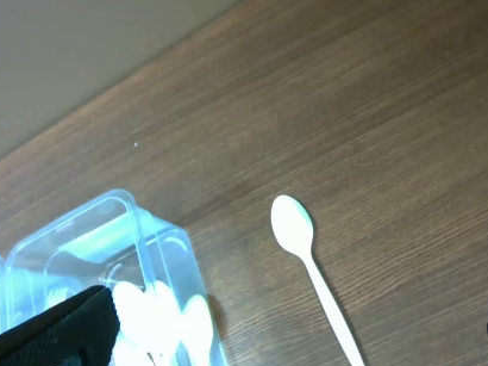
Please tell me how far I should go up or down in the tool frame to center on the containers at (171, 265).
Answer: 18.1 cm down.
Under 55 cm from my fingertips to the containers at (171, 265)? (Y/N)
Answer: Y.
